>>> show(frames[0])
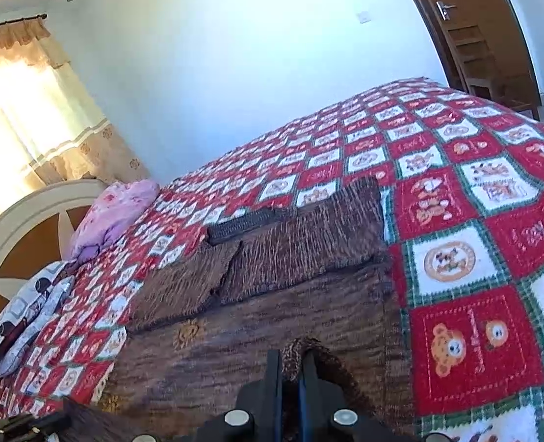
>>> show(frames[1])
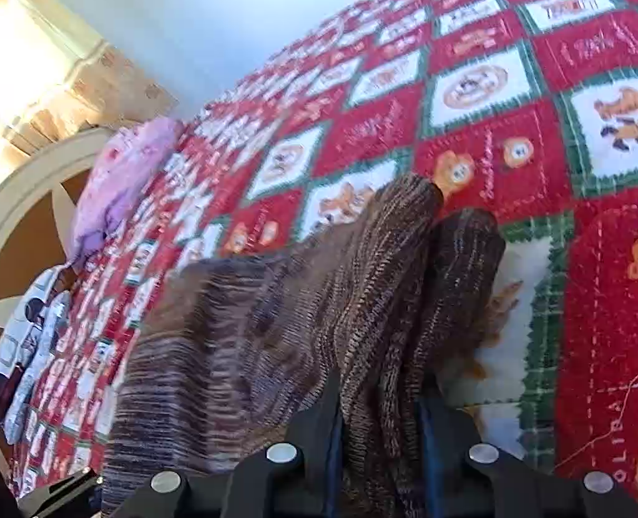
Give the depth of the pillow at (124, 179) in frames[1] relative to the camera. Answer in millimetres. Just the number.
1198
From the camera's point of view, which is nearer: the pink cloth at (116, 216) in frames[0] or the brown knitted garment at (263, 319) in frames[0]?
brown knitted garment
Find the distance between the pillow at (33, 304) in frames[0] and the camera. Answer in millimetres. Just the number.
897
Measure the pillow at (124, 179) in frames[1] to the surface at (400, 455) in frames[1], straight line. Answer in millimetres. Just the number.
1355
